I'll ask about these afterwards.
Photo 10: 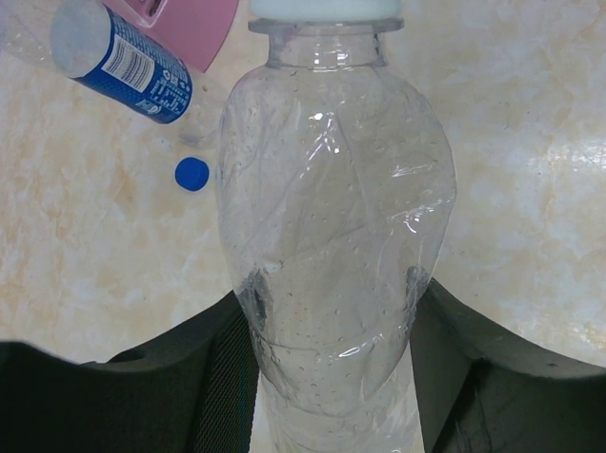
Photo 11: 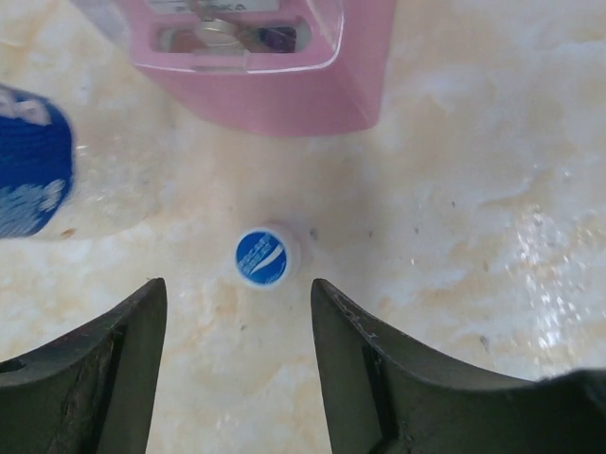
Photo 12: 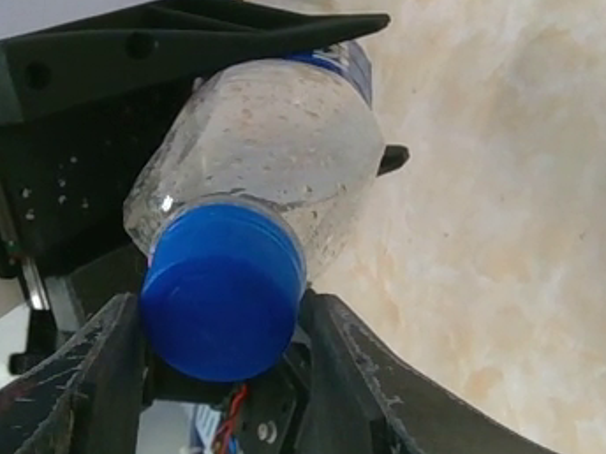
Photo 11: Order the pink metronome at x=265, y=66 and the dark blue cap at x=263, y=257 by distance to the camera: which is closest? The pink metronome.
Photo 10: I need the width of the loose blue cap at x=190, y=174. 0.03 m.
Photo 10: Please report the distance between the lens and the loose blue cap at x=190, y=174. 0.37 m.
